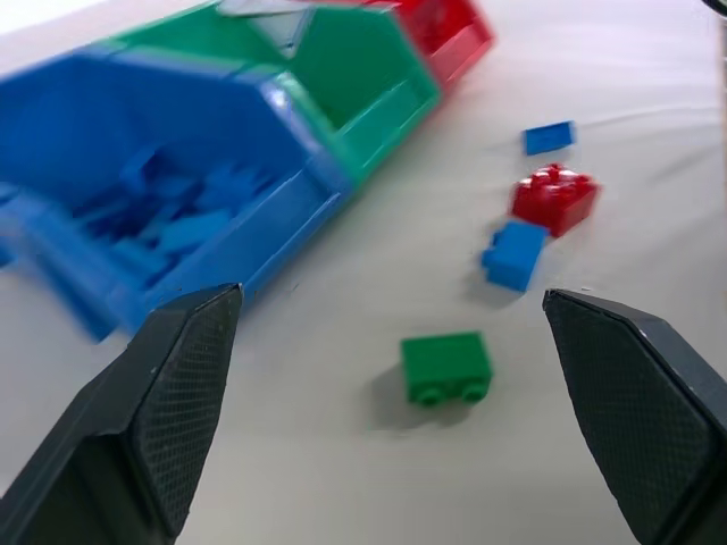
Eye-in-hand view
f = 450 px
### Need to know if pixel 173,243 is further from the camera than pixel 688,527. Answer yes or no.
Yes.

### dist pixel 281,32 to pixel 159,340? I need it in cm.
~32.0 cm.

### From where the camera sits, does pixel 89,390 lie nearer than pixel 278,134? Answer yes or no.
Yes.

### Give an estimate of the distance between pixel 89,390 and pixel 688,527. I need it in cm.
~8.5 cm.

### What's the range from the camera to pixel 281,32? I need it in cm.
~32.7 cm.

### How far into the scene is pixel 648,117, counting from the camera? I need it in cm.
~31.8 cm.

